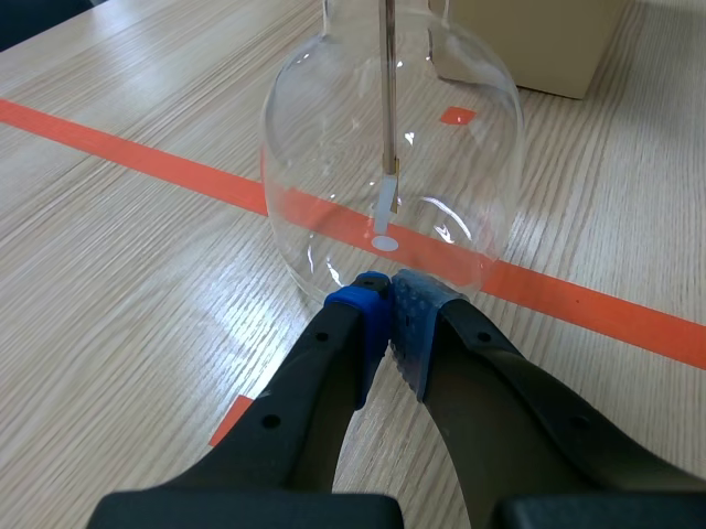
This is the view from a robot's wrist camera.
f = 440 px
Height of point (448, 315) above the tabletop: 0.054 metres.
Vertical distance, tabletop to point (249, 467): 0.080 metres.
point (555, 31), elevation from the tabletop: 0.038 metres.
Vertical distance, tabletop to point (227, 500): 0.094 metres.
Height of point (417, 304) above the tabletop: 0.048 metres.
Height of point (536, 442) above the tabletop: 0.069 metres.
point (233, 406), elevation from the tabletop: 0.000 metres.
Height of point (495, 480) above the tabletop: 0.048 metres.
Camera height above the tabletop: 0.151 metres.
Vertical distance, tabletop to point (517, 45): 0.027 metres.
